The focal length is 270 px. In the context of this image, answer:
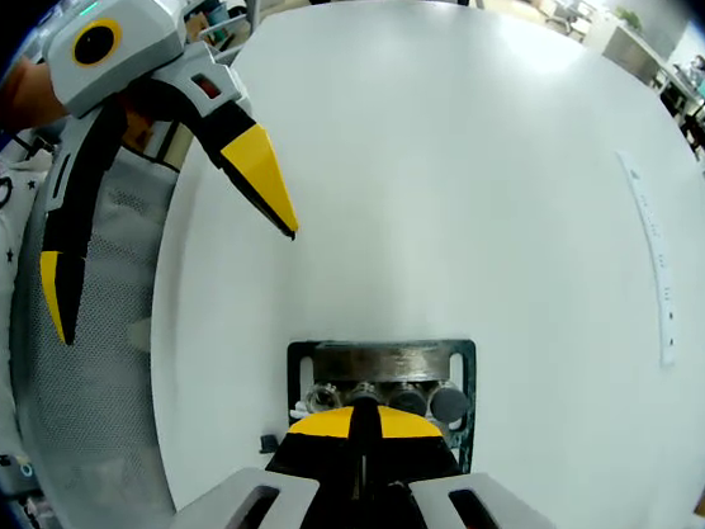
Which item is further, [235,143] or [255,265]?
[255,265]

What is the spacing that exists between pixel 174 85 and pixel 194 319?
0.191m

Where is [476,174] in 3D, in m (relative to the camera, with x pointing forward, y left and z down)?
(0.222, -0.114, -0.085)

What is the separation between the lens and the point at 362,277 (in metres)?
0.206

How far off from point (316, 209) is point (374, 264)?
0.069 meters

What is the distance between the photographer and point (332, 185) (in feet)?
0.759

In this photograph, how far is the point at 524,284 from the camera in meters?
0.190

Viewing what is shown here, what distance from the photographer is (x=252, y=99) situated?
0.285 metres

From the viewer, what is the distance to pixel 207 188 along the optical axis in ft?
0.818

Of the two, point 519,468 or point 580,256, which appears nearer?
point 519,468

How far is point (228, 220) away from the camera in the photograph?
234 mm

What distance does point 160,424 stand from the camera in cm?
18.5

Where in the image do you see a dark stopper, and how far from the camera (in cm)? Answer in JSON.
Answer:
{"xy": [448, 404], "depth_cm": 11.7}

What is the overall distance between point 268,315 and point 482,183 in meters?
0.219

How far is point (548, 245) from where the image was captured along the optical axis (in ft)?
0.644

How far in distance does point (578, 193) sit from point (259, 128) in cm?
30.2

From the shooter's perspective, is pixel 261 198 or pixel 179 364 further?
pixel 179 364

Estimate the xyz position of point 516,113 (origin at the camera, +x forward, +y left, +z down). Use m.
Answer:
(0.242, -0.194, -0.184)
